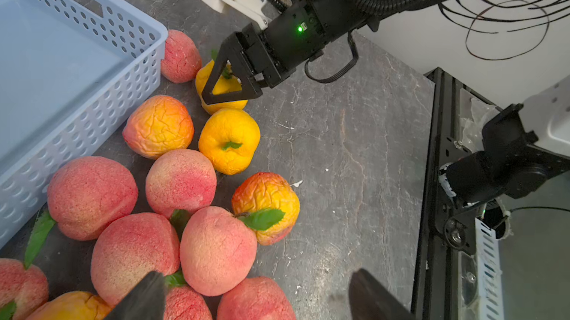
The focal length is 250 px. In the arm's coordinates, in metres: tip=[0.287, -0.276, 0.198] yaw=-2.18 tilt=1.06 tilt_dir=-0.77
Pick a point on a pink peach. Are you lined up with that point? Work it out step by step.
Pink peach: pixel (182, 174)
Going straight down, the gripper lands at: (207, 297)
Offset right in the image ~ -0.035 m
Offset up in the image ~ 0.091 m
Image right, in the arm's axes = (cos(yaw), sin(yaw)) = (cos(-2.18), sin(-2.18)) = (-0.572, -0.820)
Image up, in the arm's axes = (-sin(yaw), cos(yaw)) = (0.820, -0.572)
Move = offset right * image right + offset up * image up = -0.035 * (-0.572, -0.820) + 0.091 * (0.820, -0.572) = (0.095, -0.023) m
Goal = tip + move = (0.287, -0.276) + (0.095, -0.023) = (0.382, -0.299) m
Distance to move = sqrt(0.095**2 + (-0.023)**2) = 0.098 m
Lined up (within 0.02 m)? 0.098 >= 0.02, so no
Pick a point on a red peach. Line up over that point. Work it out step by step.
Red peach: pixel (92, 191)
Going straight down, the gripper lands at: (207, 297)
Offset right in the image ~ -0.105 m
Offset up in the image ~ 0.070 m
Image right, in the arm's axes = (cos(yaw), sin(yaw)) = (cos(-2.18), sin(-2.18)) = (-0.572, -0.820)
Image up, in the arm's axes = (-sin(yaw), cos(yaw)) = (0.820, -0.572)
Move = offset right * image right + offset up * image up = -0.105 * (-0.572, -0.820) + 0.070 * (0.820, -0.572) = (0.117, 0.046) m
Goal = tip + move = (0.287, -0.276) + (0.117, 0.046) = (0.404, -0.230) m
Distance to move = sqrt(0.117**2 + 0.046**2) = 0.126 m
Lined up to begin with (within 0.02 m)? 0.126 >= 0.02, so no
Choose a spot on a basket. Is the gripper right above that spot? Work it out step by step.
Basket: pixel (30, 57)
Going straight down, the gripper lands at: (207, 297)
Offset right in the image ~ -0.243 m
Offset up in the image ~ 0.244 m
Image right, in the arm's axes = (cos(yaw), sin(yaw)) = (cos(-2.18), sin(-2.18)) = (-0.572, -0.820)
Image up, in the arm's axes = (-sin(yaw), cos(yaw)) = (0.820, -0.572)
Move = offset right * image right + offset up * image up = -0.243 * (-0.572, -0.820) + 0.244 * (0.820, -0.572) = (0.339, 0.060) m
Goal = tip + move = (0.287, -0.276) + (0.339, 0.060) = (0.626, -0.216) m
Distance to move = sqrt(0.339**2 + 0.060**2) = 0.344 m
Lined up (within 0.02 m)? 0.344 >= 0.02, so no
